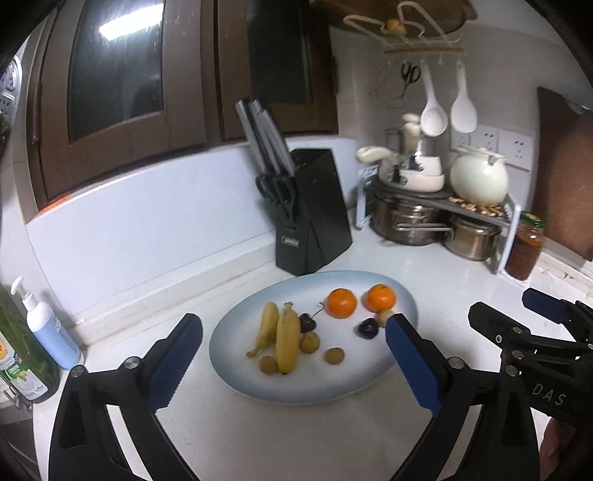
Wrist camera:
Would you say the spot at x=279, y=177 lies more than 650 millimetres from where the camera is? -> No.
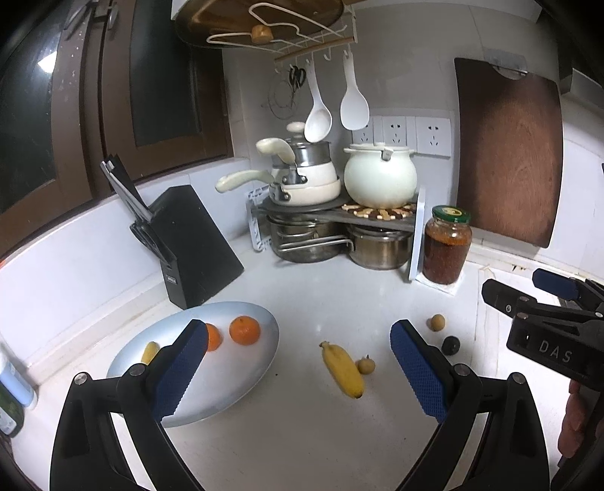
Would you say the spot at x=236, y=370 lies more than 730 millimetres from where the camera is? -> No.
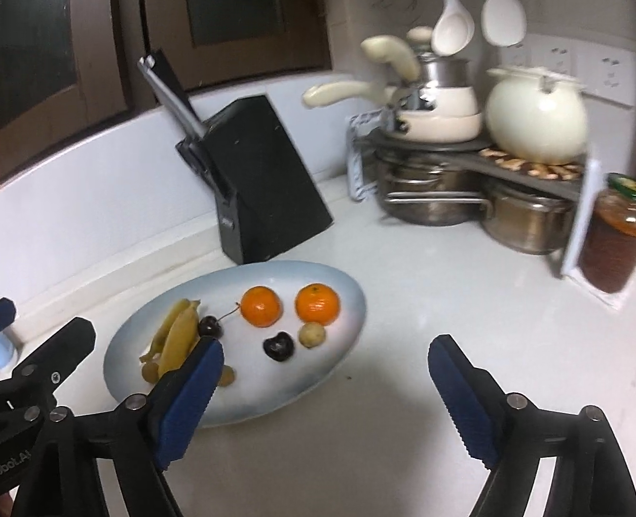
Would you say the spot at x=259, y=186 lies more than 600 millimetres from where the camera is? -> No.
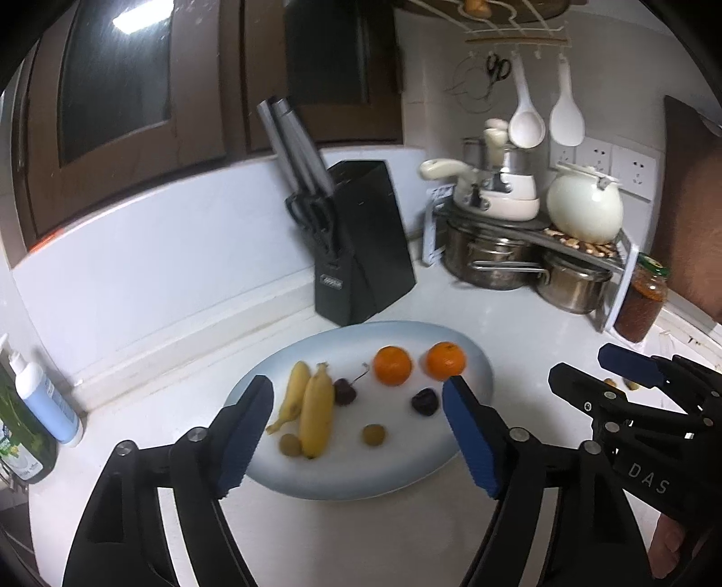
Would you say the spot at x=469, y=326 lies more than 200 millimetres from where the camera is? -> Yes.
